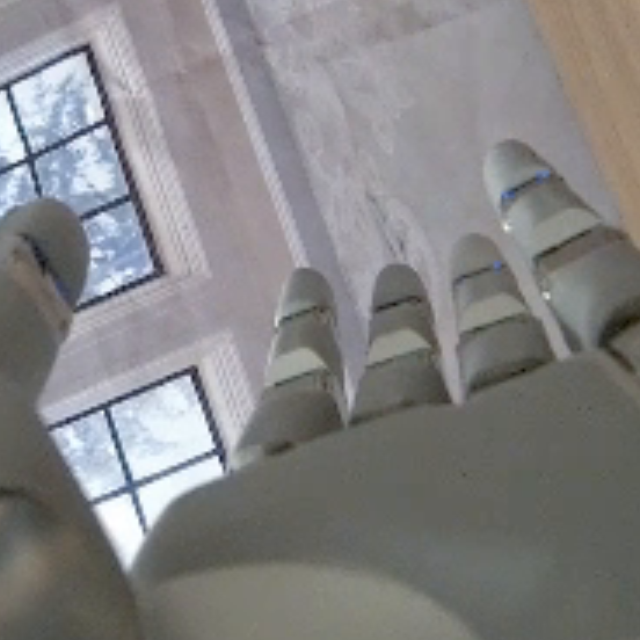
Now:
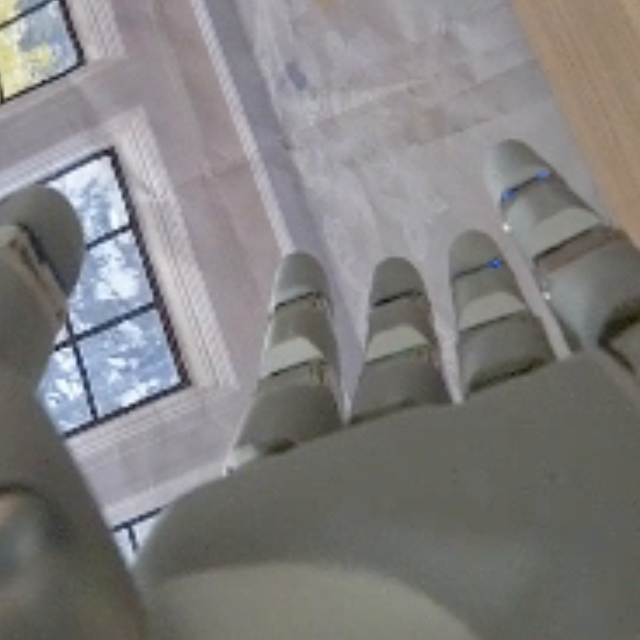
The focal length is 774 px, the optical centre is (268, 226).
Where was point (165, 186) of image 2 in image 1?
[140, 82]
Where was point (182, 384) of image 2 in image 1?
[156, 273]
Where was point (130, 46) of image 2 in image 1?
out of view
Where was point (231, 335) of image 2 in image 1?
[203, 225]
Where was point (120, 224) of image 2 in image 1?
[95, 119]
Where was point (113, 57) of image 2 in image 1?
out of view
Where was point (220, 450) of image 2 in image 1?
[193, 335]
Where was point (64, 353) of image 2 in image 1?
hidden
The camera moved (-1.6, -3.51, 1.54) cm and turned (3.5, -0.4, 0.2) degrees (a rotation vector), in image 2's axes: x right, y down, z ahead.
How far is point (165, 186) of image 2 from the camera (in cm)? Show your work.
Match in image 1: (140, 82)
Lens distortion: small, but non-square pixels can throw off triangulation
Estimated depth ≈ 54.8 cm
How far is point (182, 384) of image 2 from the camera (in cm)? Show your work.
Match in image 1: (156, 273)
Lens distortion: small, but non-square pixels can throw off triangulation
Estimated depth ≈ 52.5 cm
